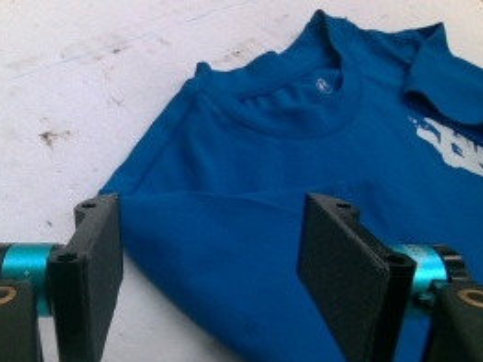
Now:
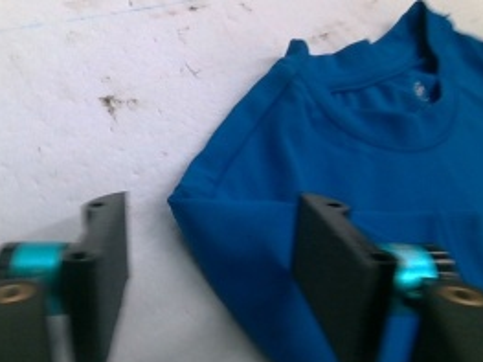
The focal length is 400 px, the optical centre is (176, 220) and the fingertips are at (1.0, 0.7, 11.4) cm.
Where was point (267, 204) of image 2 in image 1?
[180, 194]
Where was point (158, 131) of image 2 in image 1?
[89, 153]
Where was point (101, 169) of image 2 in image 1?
[43, 189]
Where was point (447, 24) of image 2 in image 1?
[349, 24]
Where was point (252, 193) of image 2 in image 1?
[168, 189]
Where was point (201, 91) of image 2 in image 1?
[125, 116]
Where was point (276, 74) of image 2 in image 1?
[184, 93]
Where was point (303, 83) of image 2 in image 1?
[207, 96]
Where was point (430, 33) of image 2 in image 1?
[331, 35]
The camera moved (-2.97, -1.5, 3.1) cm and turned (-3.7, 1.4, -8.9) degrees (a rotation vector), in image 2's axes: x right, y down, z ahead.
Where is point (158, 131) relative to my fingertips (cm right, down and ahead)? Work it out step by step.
In image 1: (89, 153)
Lens distortion: small
Corrected for the turn = (89, 153) rotated by (3.7, -1.4, 8.9) degrees = (91, 112)
Disparity in x = 91 − 158 = -67 px
Pixels from centre = 91 − 176 = -85 px
Depth = (focal length × move right − pixels from centre × move ahead) / disparity = (400 × (-2.97) − (-85) × 3.1) / (-67) = (-1188 − (-263.5)) / (-67) = -924.5 / (-67) = 13.8 cm
Right of the camera = (x − centre x) × depth / focal length = (158 − 176) × 13.8 / 400 = -0.6 cm
Down from the camera = (y − centre y) × depth / focal length = (131 − 220) × 13.8 / 400 = -3.1 cm
From the fingertips = (right, down, depth) − fingertips = (-0.6, -3.1, 13.8) − (1.0, 0.7, 11.4) = (-1.6, -3.8, 2.4) cm
Would the fingertips close on that exact spot? no
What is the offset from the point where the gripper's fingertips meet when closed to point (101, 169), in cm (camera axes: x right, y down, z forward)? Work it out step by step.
In image 1: (43, 189)
Lens distortion: small
Corrected for the turn = (43, 189) rotated by (3.7, -1.4, 8.9) degrees = (39, 141)
Disparity in x = 39 − 101 = -62 px
Pixels from centre = 39 − 176 = -137 px
Depth = (focal length × move right − pixels from centre × move ahead) / disparity = (400 × (-2.97) − (-137) × 3.1) / (-62) = (-1188 − (-424.7)) / (-62) = -763.3 / (-62) = 12.3 cm
Right of the camera = (x − centre x) × depth / focal length = (101 − 176) × 12.3 / 400 = -2.3 cm
Down from the camera = (y − centre y) × depth / focal length = (169 − 220) × 12.3 / 400 = -1.6 cm
From the fingertips = (right, down, depth) − fingertips = (-2.3, -1.6, 12.3) − (1.0, 0.7, 11.4) = (-3.3, -2.3, 0.9) cm
Would the fingertips close on that exact spot? no
